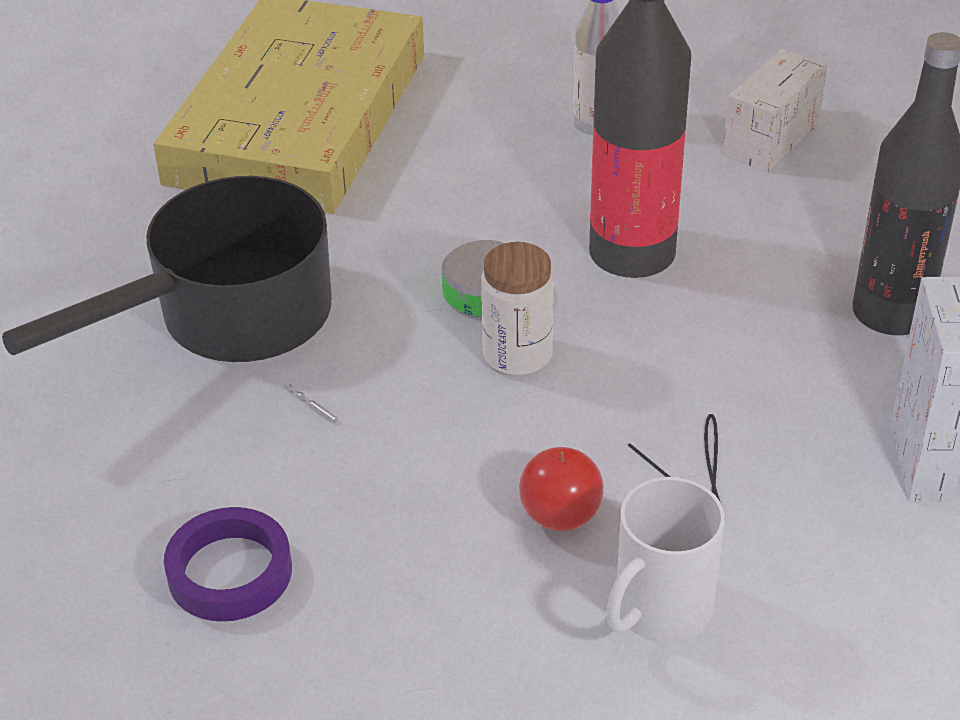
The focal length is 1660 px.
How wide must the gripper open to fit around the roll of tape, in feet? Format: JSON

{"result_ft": 0.3}

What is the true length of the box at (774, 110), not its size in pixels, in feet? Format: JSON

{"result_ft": 0.5}

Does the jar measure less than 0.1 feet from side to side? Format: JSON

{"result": false}

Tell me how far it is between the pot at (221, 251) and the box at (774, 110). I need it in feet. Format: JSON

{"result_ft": 1.9}

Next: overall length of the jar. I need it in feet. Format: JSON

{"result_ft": 0.4}

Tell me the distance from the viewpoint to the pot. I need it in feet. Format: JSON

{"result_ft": 5.5}

